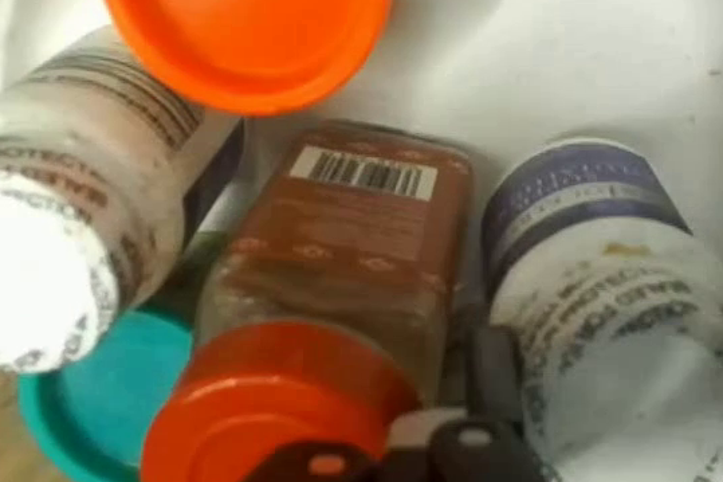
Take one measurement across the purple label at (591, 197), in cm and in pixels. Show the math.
Physical size ~ 3.9 cm
Edge pixels: (482, 232), (657, 177)
Size in the image = sqrt((657 - 482)**2 + (232 - 177)**2) = 183 px
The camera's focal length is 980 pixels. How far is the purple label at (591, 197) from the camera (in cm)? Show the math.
Distance = focal length * physical size / size in the image = 980 * 3.9 / 183 = 20.9 cm
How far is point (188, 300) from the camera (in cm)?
20.8
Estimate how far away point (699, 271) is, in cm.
16.1
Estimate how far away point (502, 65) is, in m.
0.23
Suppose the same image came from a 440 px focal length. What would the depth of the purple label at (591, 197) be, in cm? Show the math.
Distance = focal length * physical size / size in the image = 440 * 3.9 / 183 = 9.4 cm
